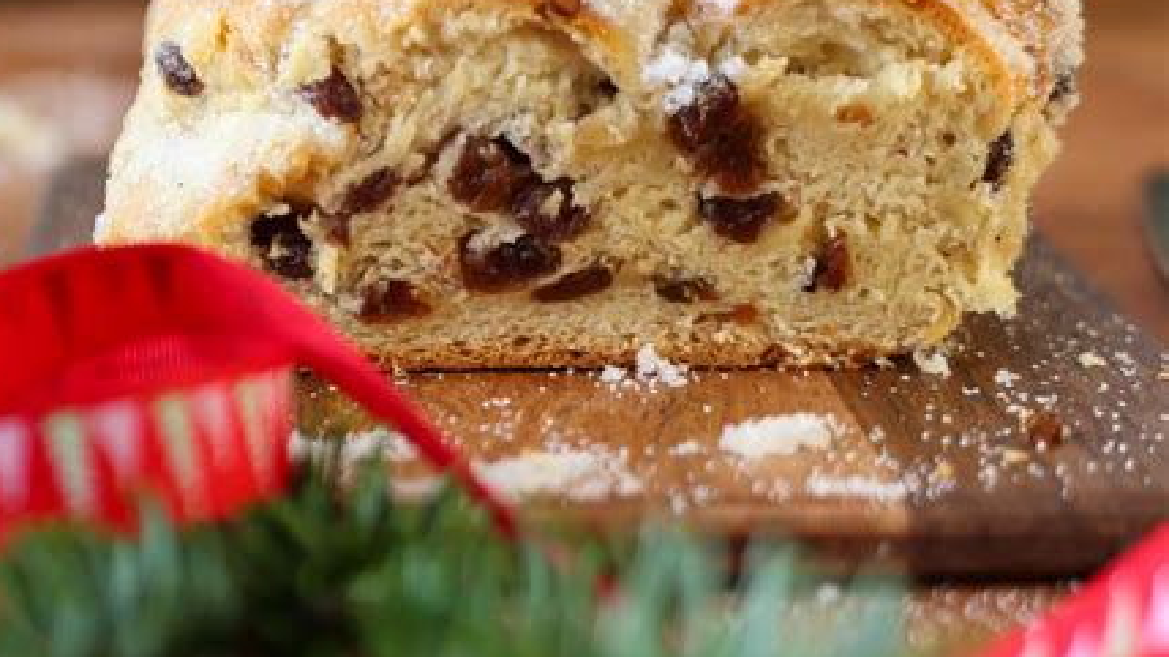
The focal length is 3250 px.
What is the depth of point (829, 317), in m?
0.426
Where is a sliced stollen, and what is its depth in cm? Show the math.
Position in the image: (609, 66)
Edge pixels: (143, 74), (1074, 74)
Span in pixels = 1074 - 143 = 931 px
True span ≈ 12.0 cm
Depth = focal length · true span / span in pixels = 3250 · 12.0 / 931 = 41.9 cm
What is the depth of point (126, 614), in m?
0.306
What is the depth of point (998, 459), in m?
0.386
